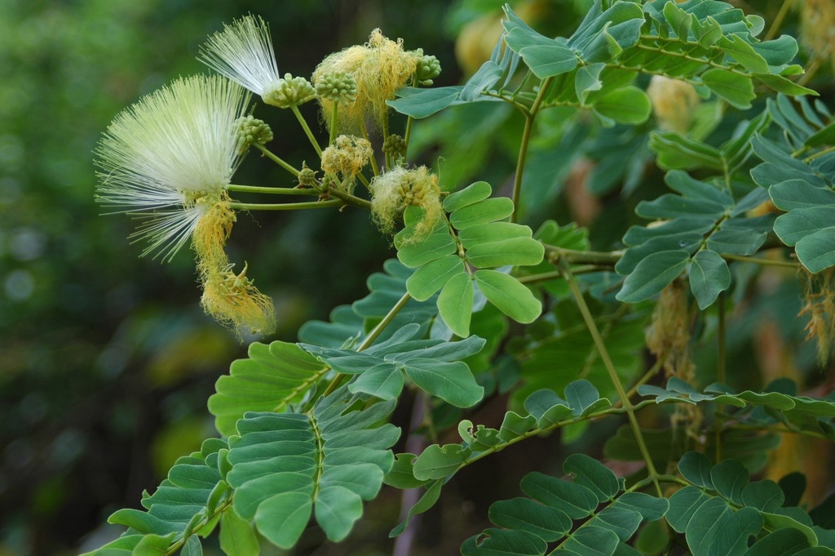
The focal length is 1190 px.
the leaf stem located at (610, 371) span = 91 millimeters.
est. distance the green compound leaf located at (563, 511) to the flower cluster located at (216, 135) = 171 millimeters.
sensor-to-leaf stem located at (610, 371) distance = 420 millimeters.
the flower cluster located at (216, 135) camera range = 401 millimeters.
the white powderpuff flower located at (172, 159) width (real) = 62 millimeters.
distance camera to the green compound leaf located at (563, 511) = 397 millimeters.
